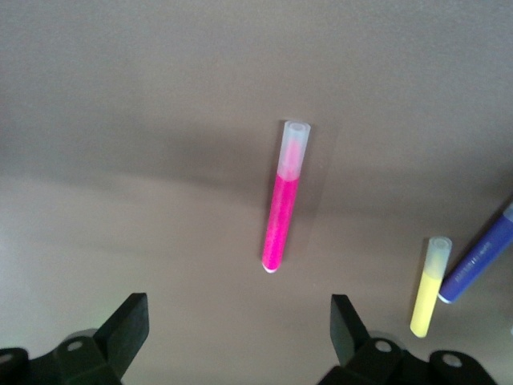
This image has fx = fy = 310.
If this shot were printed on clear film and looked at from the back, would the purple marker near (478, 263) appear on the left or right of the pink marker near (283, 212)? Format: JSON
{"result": "left"}
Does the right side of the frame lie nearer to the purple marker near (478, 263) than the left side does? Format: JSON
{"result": "yes"}
